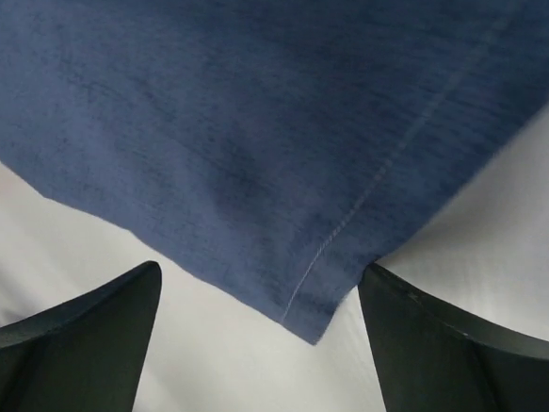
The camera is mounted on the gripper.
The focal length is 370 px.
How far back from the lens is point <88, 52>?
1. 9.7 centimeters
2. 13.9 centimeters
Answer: 2
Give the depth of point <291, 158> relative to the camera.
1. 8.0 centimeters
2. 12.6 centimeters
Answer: 2
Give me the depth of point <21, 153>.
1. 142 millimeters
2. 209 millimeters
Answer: 2
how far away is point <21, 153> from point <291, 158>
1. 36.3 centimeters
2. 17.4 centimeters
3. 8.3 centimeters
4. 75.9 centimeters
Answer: 2
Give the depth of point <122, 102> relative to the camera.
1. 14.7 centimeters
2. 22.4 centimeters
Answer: 1
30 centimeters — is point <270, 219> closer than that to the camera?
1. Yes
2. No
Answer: 1
